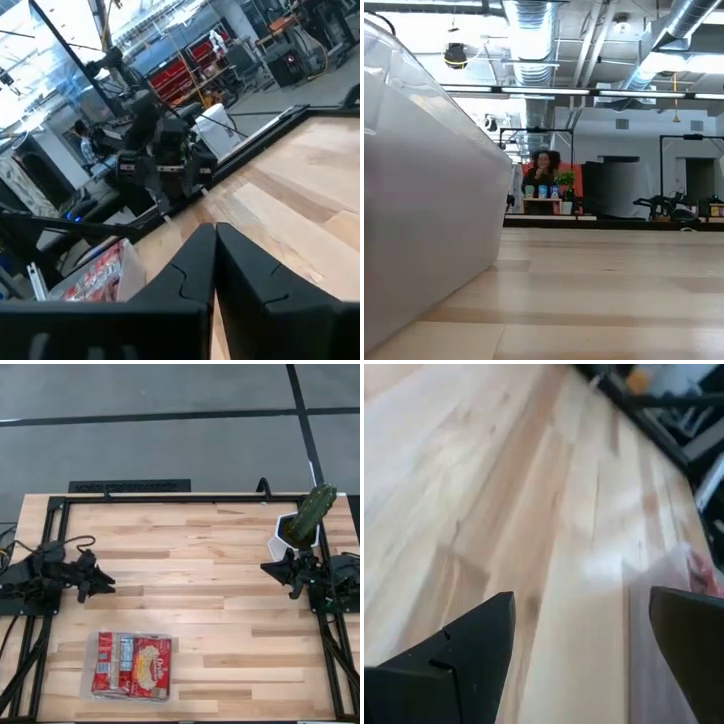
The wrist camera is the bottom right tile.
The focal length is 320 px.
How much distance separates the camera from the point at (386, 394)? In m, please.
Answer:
0.262 m.
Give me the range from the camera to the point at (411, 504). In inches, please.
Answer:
8.6 in.
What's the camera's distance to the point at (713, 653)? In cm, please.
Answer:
6.9 cm.
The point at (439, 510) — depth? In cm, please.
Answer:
23.2 cm.
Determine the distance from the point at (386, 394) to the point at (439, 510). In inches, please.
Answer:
4.5 in.
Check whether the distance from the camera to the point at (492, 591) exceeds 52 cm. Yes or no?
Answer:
No.
